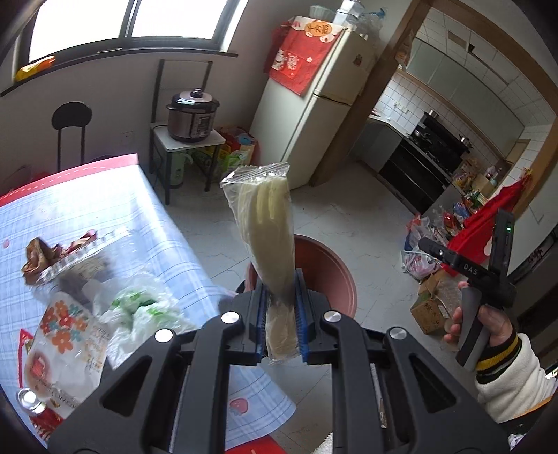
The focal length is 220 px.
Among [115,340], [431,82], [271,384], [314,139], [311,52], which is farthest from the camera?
[431,82]

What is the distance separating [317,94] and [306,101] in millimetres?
97

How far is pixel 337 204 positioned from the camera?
2.04 metres

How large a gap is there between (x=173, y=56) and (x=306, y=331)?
57.42 inches

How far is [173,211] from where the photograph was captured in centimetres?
128.2

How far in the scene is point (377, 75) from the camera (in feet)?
4.13

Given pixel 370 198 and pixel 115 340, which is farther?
pixel 370 198

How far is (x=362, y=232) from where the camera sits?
1907 millimetres

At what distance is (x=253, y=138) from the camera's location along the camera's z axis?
1627mm

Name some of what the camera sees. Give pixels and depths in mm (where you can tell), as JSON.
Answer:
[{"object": "red-brown trash bin", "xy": [335, 272], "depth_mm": 527}, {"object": "white-green plastic bag", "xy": [140, 307], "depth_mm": 182}, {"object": "table", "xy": [115, 210], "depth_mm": 341}, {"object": "flowered packet", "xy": [66, 335]}]

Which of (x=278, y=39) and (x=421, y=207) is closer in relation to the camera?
(x=278, y=39)

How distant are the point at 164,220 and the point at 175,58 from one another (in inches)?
47.18

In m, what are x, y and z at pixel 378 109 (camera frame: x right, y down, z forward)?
(1.664, -1.919, 2.964)

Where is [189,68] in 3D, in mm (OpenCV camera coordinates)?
(-571, -986, 1009)

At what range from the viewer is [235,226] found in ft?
4.59

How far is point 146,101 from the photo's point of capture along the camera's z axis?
38.91 inches

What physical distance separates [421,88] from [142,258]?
383.8cm

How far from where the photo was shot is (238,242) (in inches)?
52.16
